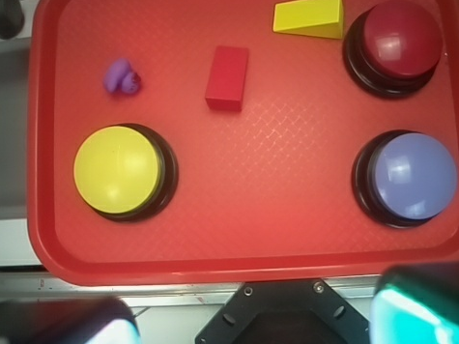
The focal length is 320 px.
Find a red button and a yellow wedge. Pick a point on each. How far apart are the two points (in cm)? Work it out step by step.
Red button: at (396, 42), depth ≈ 25.8 cm
Yellow wedge: at (310, 15), depth ≈ 28.2 cm
Gap in the image plane ≈ 7.7 cm
Depth gap = 28.2 - 25.8 = 2.4 cm
Distance = sqrt(gap in the image plane^2 + depth gap^2) = sqrt(7.7^2 + 2.4^2) = 8.1 cm
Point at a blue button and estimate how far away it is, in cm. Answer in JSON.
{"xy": [410, 176], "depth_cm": 26.0}
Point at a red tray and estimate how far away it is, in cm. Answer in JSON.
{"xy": [258, 245], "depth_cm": 29.2}
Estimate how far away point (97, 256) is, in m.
0.29
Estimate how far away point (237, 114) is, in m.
0.30
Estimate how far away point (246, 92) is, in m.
0.30
